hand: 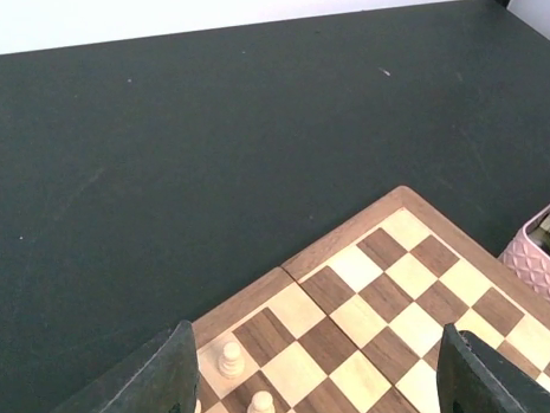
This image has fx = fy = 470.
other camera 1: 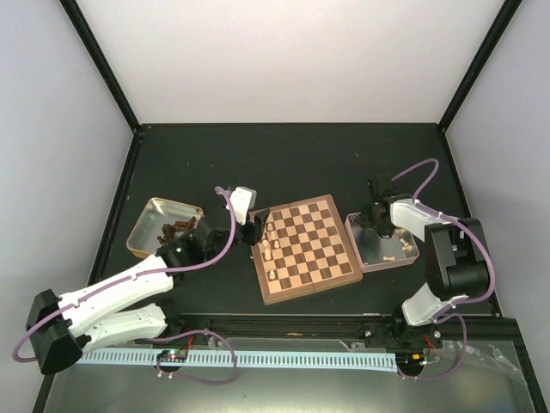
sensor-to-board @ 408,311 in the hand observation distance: 32.3 centimeters
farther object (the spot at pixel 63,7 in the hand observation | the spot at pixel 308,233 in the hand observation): the spot at pixel 63,7 in the hand observation
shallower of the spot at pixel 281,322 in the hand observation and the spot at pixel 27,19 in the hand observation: the spot at pixel 281,322 in the hand observation
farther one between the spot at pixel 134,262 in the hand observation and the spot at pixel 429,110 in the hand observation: the spot at pixel 429,110 in the hand observation
